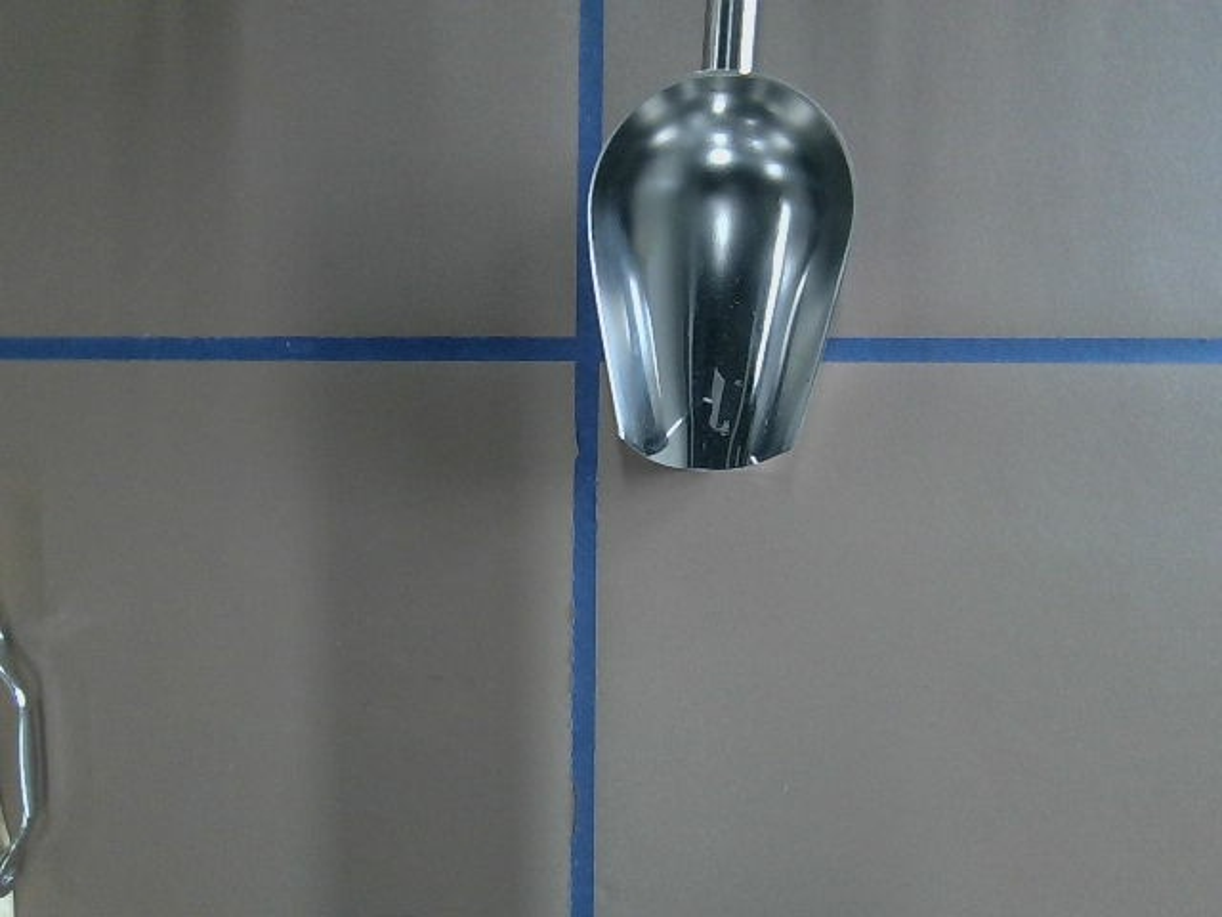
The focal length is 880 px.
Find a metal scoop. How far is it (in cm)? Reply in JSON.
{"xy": [722, 180], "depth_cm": 32.1}
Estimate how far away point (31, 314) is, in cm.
37.9
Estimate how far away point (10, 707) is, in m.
0.382
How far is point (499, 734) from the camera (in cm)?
37.4
